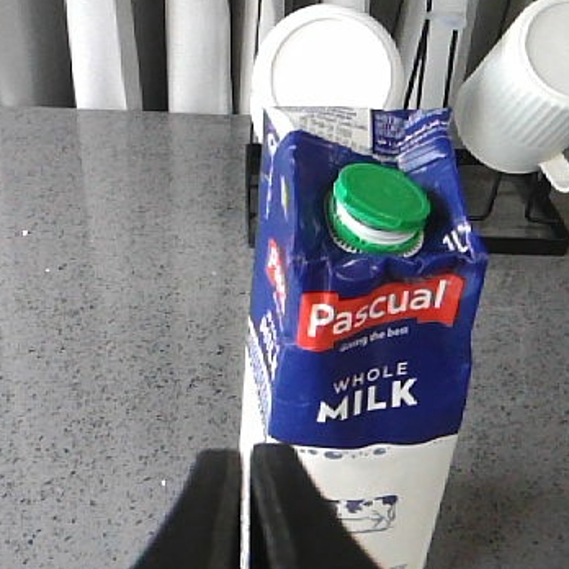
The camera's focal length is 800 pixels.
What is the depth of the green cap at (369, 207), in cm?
23.6
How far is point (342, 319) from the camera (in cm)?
24.3
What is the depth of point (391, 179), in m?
0.250
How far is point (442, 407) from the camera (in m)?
0.274
